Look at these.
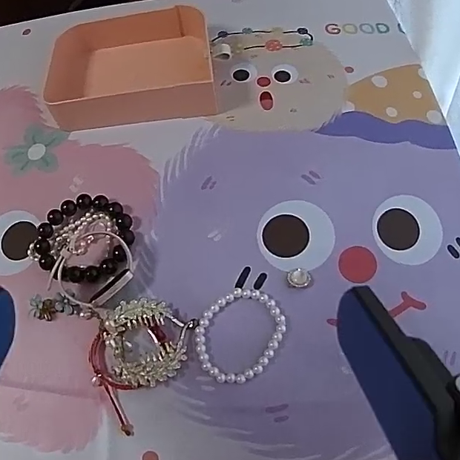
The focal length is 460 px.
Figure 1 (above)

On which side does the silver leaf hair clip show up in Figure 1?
left
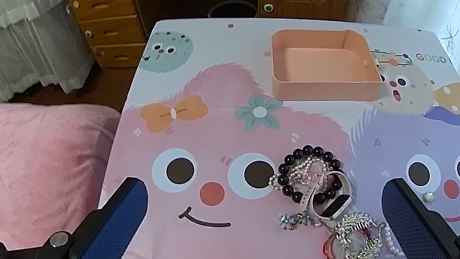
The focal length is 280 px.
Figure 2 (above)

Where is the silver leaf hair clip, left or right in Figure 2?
right
